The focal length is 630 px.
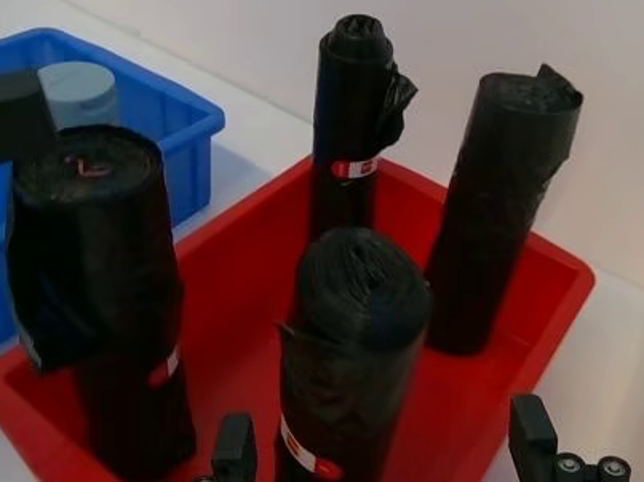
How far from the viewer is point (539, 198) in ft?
0.951

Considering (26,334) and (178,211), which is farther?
(178,211)

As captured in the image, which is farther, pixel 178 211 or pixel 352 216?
pixel 178 211

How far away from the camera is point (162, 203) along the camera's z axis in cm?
21.0

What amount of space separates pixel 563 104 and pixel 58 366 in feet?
0.727

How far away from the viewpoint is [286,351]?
185 millimetres

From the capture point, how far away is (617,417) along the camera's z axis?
34.2cm

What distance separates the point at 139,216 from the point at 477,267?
0.179 metres

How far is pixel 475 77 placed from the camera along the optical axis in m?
0.418

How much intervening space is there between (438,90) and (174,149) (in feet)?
0.619

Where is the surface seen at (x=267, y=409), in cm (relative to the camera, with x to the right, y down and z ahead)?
(-2.7, 8.7, 33.0)

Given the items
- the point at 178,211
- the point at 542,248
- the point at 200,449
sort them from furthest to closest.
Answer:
the point at 178,211 → the point at 542,248 → the point at 200,449

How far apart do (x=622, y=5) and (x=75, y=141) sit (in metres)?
0.297

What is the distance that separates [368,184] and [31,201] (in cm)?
19.3

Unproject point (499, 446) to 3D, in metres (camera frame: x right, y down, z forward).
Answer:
(0.070, 0.081, 0.246)

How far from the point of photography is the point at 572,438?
332mm

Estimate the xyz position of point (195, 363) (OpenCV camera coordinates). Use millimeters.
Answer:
(-67, 66, 347)

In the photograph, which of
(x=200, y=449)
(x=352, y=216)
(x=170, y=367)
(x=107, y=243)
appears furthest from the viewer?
(x=352, y=216)

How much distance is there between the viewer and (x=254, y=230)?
13.72 inches

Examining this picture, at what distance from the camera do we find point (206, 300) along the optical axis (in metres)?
0.341

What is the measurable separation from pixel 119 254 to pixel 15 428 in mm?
85

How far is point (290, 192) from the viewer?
1.188 feet

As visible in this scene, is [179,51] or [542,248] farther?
[179,51]
